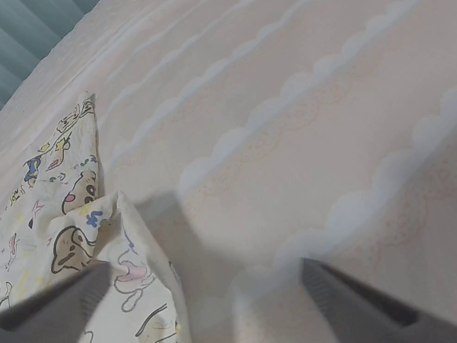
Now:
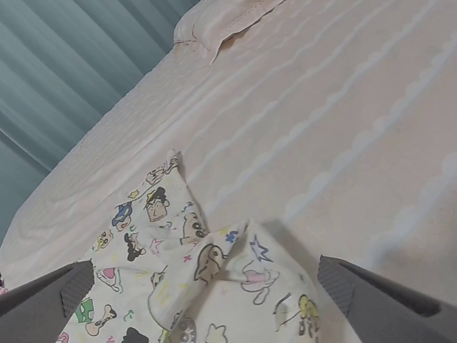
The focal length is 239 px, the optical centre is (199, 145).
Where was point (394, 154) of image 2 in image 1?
[342, 108]
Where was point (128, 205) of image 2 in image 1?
[37, 159]
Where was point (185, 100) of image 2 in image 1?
[109, 38]
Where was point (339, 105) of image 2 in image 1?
[273, 39]
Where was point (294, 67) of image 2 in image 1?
out of view
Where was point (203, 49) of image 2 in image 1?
out of view
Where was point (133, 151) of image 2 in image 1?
[51, 99]
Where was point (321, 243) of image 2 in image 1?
[218, 234]
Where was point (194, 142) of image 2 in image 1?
[104, 87]
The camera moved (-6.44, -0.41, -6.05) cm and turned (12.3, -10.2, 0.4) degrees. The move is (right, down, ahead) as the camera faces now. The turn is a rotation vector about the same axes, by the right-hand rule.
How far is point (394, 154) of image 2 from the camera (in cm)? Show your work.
In image 1: (342, 108)
Lens distortion: too large to triangulate
Depth by eye: about 16.7 cm
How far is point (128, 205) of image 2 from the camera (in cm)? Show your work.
In image 1: (37, 159)
Lens distortion: too large to triangulate
Depth by eye: about 38.7 cm
